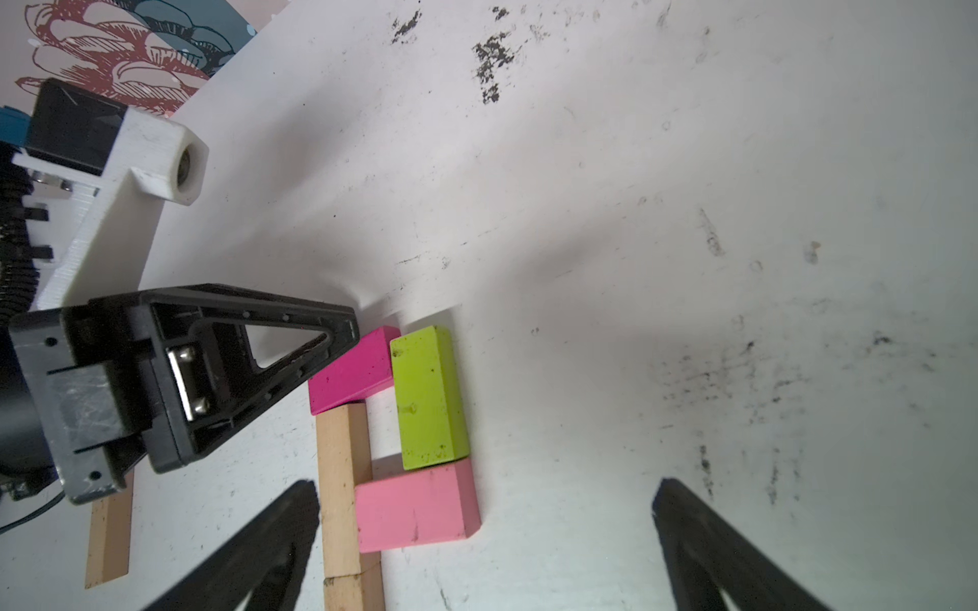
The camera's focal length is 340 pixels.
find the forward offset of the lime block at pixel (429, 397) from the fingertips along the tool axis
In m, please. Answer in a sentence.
The fingertips would come level with the lime block at pixel (429, 397) after a forward move of 0.067 meters.

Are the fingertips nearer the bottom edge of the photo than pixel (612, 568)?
No.

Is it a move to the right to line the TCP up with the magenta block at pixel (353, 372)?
no

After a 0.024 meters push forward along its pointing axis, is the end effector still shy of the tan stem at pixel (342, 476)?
yes

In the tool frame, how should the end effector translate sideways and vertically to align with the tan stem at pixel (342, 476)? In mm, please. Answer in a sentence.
In the tool frame, pointing the fingers straight at the tan stem at pixel (342, 476) calls for a shift of 76 millimeters left and 68 millimeters down.

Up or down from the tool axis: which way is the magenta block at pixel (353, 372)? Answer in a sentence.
In the end effector's frame, pointing straight at the magenta block at pixel (353, 372) requires the gripper to move down.

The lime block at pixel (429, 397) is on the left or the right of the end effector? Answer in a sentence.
The lateral correction needed for the lime block at pixel (429, 397) is to the left.

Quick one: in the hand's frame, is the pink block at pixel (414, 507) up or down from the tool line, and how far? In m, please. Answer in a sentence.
For the arm to point straight at the pink block at pixel (414, 507), its up/down shift in the gripper's frame is 0.062 meters down.

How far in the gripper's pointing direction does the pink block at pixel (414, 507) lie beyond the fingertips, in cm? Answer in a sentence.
Along the gripper's pointing direction, the pink block at pixel (414, 507) lies ahead of the fingertips by 3.9 centimeters.

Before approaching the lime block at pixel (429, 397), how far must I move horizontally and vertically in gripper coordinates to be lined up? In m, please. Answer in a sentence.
In the end effector's frame, pointing the fingers straight at the lime block at pixel (429, 397) calls for a shift of 0.029 meters left and 0.025 meters down.

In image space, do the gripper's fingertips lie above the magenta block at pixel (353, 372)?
No.

